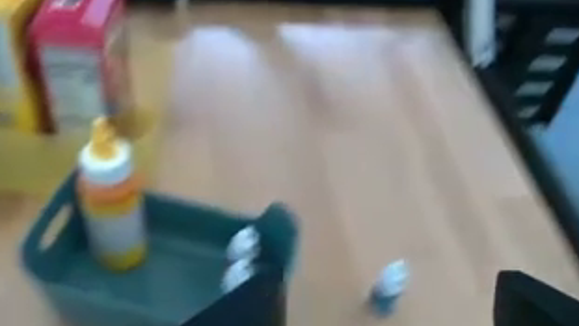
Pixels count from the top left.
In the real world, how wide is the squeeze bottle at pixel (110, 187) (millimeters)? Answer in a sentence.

From the image, the width of the squeeze bottle at pixel (110, 187) is estimated at 37 millimeters.

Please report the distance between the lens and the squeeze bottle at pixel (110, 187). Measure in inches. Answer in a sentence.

The squeeze bottle at pixel (110, 187) lies at roughly 14.0 inches from the camera.

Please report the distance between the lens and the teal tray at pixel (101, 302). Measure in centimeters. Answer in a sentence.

The teal tray at pixel (101, 302) lies at roughly 33.5 centimeters from the camera.

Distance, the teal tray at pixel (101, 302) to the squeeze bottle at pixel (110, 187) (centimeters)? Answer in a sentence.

Measured point to point, the teal tray at pixel (101, 302) and the squeeze bottle at pixel (110, 187) are 6.8 centimeters apart.

